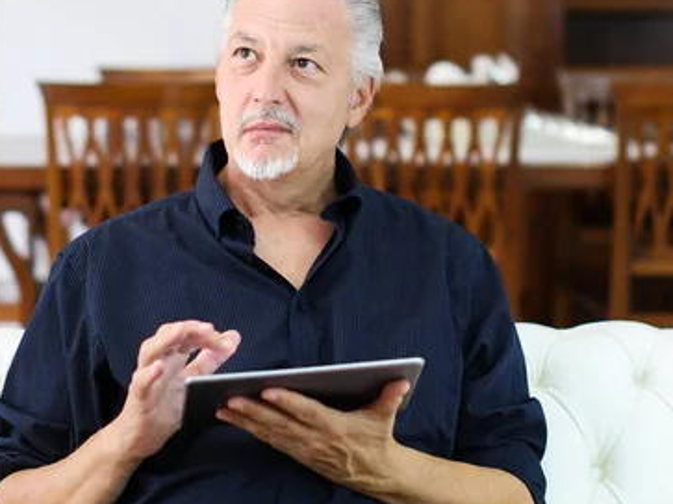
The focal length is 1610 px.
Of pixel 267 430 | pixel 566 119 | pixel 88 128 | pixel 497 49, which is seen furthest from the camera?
pixel 497 49

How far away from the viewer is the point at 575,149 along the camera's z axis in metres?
3.87

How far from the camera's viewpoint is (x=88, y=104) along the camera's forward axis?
3.32 m

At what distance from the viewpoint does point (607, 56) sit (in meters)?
6.62

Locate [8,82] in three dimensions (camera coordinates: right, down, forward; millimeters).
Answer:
(-1105, -572, 5366)

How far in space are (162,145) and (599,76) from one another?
2.17 meters

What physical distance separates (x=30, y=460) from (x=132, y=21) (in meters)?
3.93

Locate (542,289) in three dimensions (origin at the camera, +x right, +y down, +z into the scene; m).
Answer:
(0.58, 0.11, 4.56)

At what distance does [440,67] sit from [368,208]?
2583mm

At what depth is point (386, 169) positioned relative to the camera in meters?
3.49

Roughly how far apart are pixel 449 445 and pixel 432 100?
177 centimetres

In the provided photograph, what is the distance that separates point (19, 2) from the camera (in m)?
5.32

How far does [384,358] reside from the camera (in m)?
1.66

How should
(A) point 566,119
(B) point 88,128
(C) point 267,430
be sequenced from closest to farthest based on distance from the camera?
(C) point 267,430
(B) point 88,128
(A) point 566,119

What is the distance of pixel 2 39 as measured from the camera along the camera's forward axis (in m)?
5.33

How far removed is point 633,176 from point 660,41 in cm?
317

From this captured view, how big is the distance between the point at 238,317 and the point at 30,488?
0.27m

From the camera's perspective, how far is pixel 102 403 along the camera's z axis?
165 cm

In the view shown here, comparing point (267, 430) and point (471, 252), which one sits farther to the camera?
point (471, 252)

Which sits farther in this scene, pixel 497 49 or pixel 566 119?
pixel 497 49

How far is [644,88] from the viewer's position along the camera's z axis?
350cm

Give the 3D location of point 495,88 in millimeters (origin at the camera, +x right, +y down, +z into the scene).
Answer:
(332, -342, 3368)
